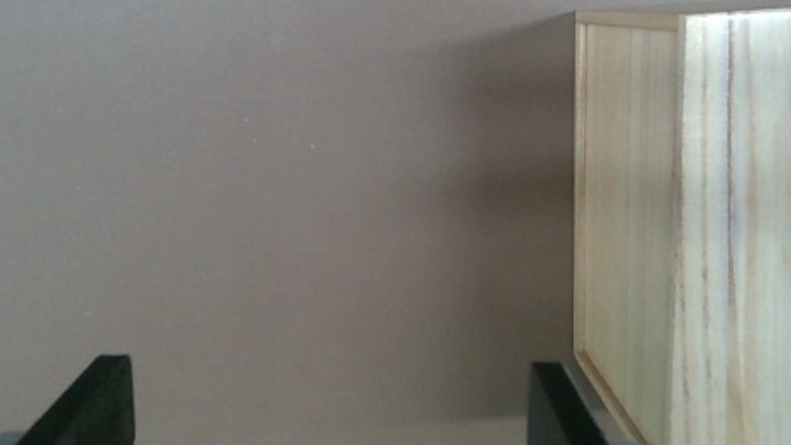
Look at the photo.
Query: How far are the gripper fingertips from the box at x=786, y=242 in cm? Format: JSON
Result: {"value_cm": 39.5}
